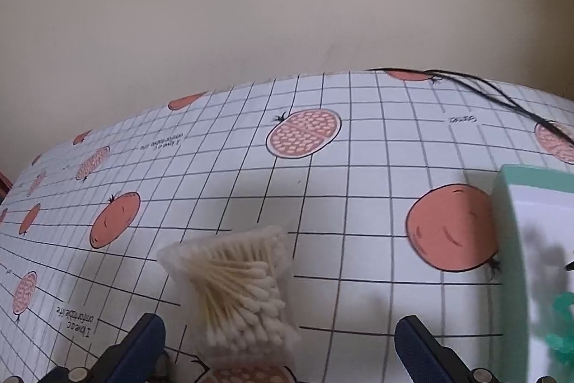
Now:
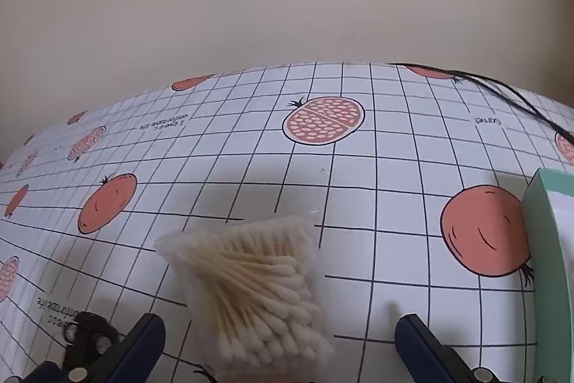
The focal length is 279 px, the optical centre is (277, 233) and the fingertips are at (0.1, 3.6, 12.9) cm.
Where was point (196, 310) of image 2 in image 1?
[188, 308]
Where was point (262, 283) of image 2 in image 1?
[240, 284]
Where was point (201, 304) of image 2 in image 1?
[192, 303]
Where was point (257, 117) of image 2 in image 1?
[244, 134]
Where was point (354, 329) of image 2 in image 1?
[323, 322]
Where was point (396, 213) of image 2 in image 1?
[364, 217]
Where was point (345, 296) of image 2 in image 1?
[316, 293]
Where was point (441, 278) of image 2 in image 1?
[404, 275]
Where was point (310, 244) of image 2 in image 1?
[283, 250]
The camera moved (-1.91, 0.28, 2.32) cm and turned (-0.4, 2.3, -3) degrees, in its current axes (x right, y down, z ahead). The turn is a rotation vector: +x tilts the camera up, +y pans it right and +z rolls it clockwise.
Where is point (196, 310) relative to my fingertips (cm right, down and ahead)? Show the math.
In image 1: (188, 308)
Lens distortion: too large to triangulate
Estimated depth ≈ 11.1 cm
Right of the camera ≈ -3.4 cm
Down from the camera ≈ 3.2 cm
Offset = (right, down, depth) - fingertips = (-3.4, 3.2, 11.1) - (0.1, 3.6, 12.9) = (-3.5, -0.4, -1.8) cm
Between the fingers? maybe
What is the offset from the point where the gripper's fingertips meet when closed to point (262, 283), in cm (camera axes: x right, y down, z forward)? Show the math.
In image 1: (240, 284)
Lens distortion: small
With the camera's turn undone = (240, 284) rotated by (0.4, -2.3, 3) degrees = (226, 280)
Disparity in x = 226 - 262 = -36 px
Pixels from centre = 226 - 277 = -51 px
Depth = (focal length × move right - pixels from centre × move ahead) / disparity = (279 × (-1.91) - (-51) × 2.32) / (-36) = (-532.89 - (-118.32)) / (-36) = -414.57 / (-36) = 11.5 cm
Right of the camera = (x - centre x) × depth / focal length = (262 - 277) × 11.5 / 279 = -0.6 cm
Down from the camera = (y - centre y) × depth / focal length = (283 - 233) × 11.5 / 279 = 2.1 cm
Offset = (right, down, depth) - fingertips = (-0.6, 2.1, 11.5) - (0.1, 3.6, 12.9) = (-0.7, -1.5, -1.4) cm
Between the fingers? no
